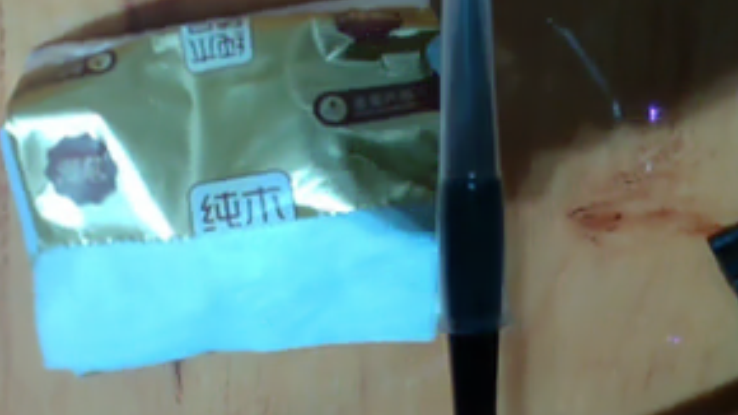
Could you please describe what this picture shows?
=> A shiny gold packet with Chinese characters and a pale blue-white section lies on a wooden surface, with a dark, partly translucent rod-like object upright in front of it and reddish-brown smudges to the right.
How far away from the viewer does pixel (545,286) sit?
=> 15.6 inches
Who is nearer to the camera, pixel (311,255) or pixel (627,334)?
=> pixel (311,255)
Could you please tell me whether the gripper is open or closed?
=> I'm afraid it isn't clear from this photo whether the gripper is open or closed.
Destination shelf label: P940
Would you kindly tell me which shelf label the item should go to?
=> The item should go to the shelf labelled P940.
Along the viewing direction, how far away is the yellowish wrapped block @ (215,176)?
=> 11.9 inches
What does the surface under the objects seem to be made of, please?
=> It looks like wood.
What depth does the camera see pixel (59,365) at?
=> 13.0 inches
